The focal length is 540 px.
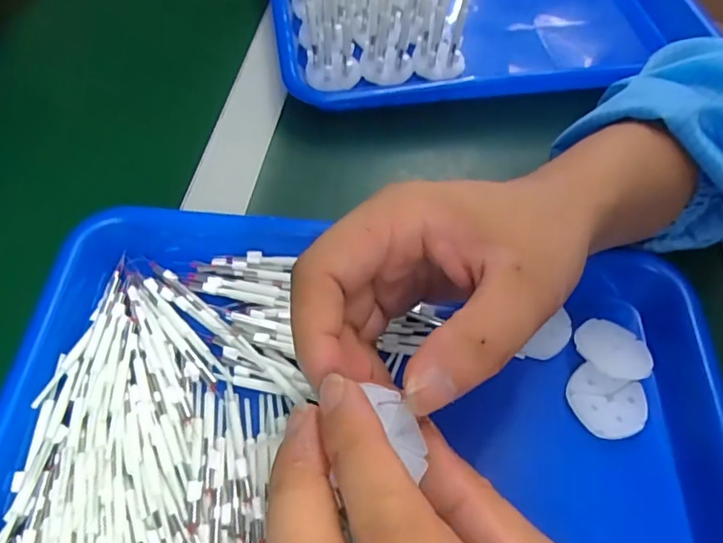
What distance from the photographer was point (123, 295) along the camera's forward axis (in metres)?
0.282

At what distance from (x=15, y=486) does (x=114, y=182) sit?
1.784ft

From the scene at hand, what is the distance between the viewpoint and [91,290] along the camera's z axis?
11.15 inches

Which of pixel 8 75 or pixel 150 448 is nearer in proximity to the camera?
pixel 150 448

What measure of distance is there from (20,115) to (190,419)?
539 mm

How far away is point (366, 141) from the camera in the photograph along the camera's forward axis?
37.3 centimetres

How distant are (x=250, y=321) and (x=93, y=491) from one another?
100 millimetres

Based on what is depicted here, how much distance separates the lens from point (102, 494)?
8.84 inches

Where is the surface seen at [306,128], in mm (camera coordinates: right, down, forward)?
(-38, -100, 373)

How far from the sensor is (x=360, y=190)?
14.02 inches

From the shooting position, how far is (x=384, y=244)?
188mm

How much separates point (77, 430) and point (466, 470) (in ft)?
0.560

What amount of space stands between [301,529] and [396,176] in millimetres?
267

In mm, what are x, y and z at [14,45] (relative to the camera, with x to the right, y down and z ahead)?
(-372, -242, 574)

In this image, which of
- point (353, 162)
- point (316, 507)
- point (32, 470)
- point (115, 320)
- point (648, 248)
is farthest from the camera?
point (353, 162)

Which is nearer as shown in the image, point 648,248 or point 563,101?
point 648,248

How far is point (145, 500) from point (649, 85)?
0.312 metres

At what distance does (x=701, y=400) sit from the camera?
0.293 metres

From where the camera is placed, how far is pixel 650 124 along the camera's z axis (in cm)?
26.3

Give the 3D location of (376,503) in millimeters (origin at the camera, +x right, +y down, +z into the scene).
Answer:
(3, 55, 127)

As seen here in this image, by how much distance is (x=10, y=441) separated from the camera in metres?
0.233

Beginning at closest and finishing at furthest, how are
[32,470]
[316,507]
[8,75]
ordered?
[316,507] < [32,470] < [8,75]

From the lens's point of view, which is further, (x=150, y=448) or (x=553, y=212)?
(x=150, y=448)
